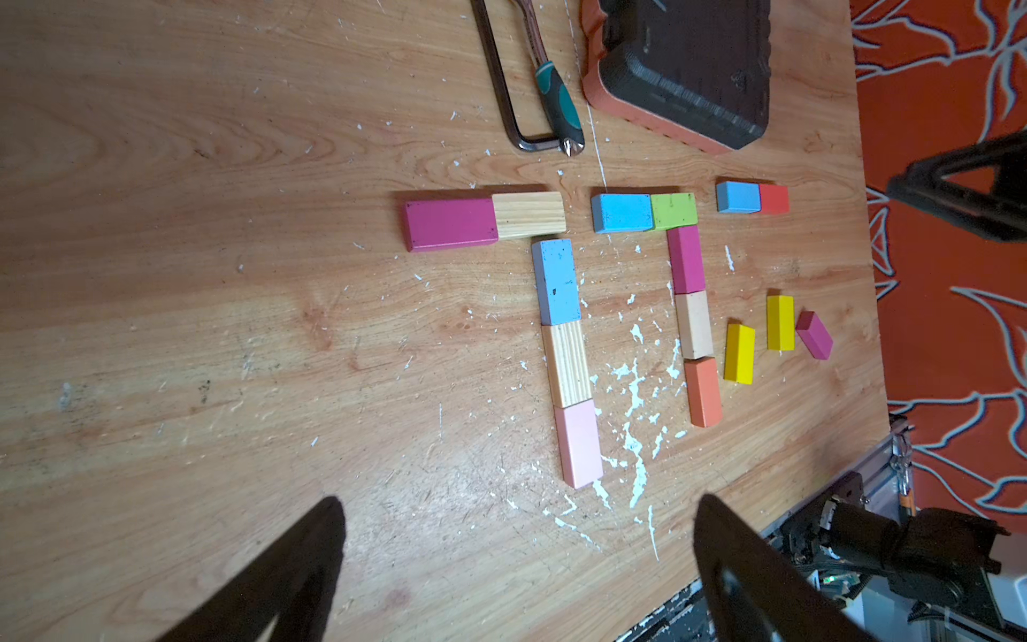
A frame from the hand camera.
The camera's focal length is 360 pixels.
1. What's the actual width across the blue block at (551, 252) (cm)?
3.2 cm.
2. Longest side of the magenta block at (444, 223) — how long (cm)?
6.0 cm.
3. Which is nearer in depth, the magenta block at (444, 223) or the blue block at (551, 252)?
The magenta block.
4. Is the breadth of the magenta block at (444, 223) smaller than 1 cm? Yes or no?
No.
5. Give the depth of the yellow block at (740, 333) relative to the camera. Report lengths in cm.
38.0 cm.
